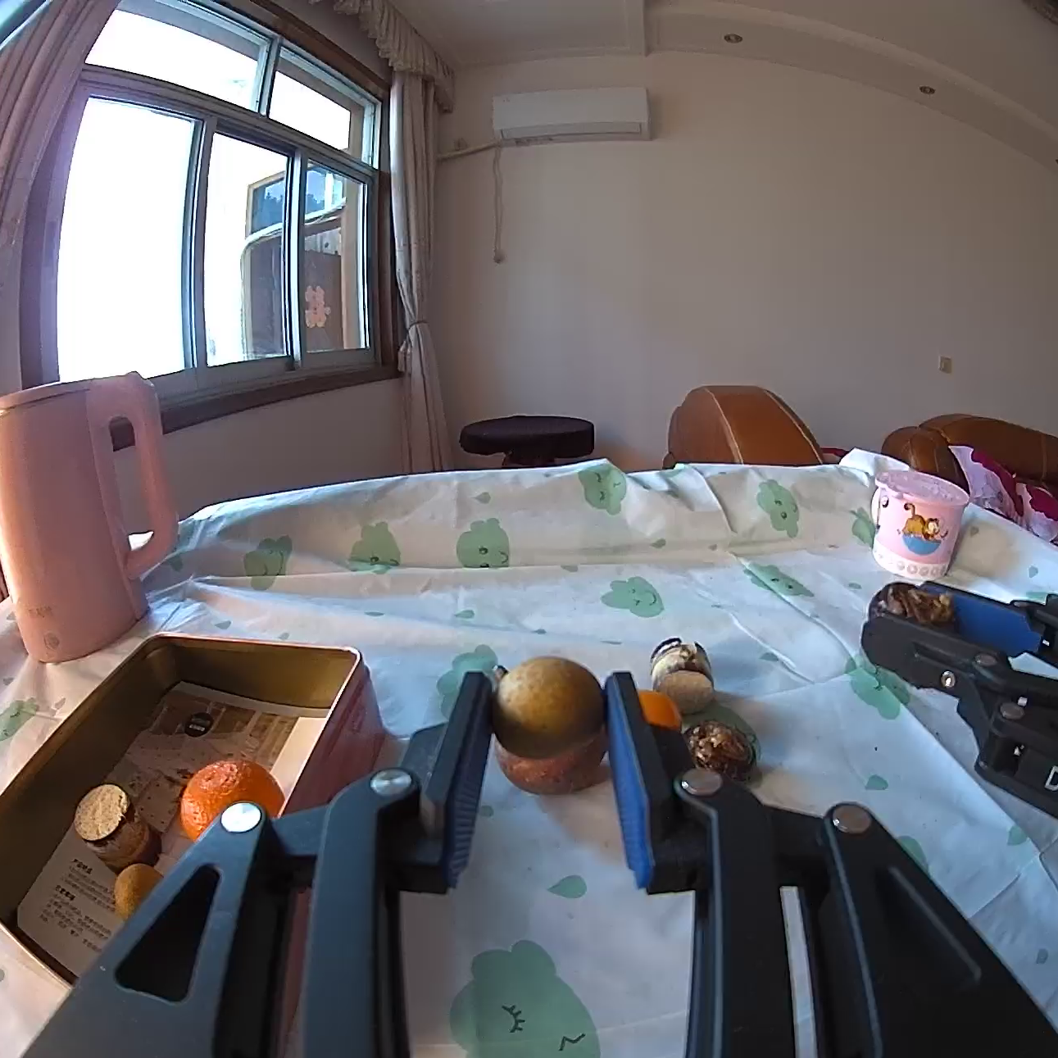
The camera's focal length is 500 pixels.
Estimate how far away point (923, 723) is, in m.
0.210
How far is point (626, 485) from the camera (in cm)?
45.3
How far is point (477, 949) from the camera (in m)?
0.132
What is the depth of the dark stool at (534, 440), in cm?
215.9
